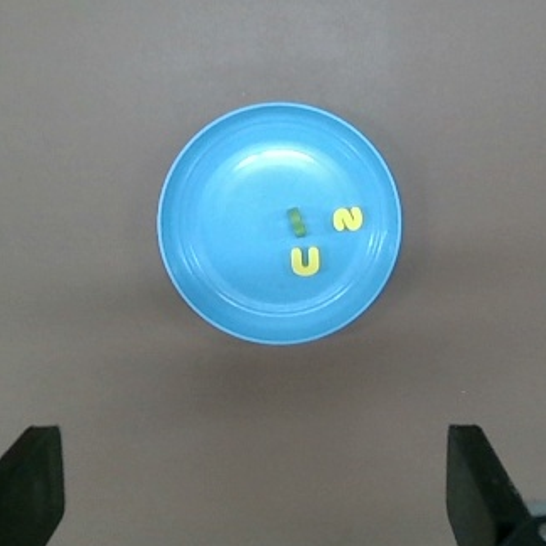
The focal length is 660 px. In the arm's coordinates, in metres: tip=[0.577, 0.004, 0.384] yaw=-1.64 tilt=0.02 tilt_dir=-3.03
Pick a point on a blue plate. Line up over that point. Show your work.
Blue plate: at (226, 194)
Going straight down, the gripper lands at: (285, 219)
Error right in the picture ≈ -0.048 m
Error up in the picture ≈ 0.022 m
Picture right, in the arm's axes = (cos(yaw), sin(yaw)) = (cos(-1.64), sin(-1.64)) = (-0.069, -0.998)
Picture up, in the arm's axes = (-sin(yaw), cos(yaw)) = (0.998, -0.069)
Move = error right × picture right + error up × picture up = -0.048 × (-0.069, -0.998) + 0.022 × (0.998, -0.069) = (0.025, 0.046) m
Target = tip + move = (0.577, 0.004) + (0.025, 0.046) = (0.602, 0.050) m
Length of the move = √(0.025² + 0.046²) = 0.052 m
Lined up already (within 0.02 m)? 0.052 ≥ 0.02, so no
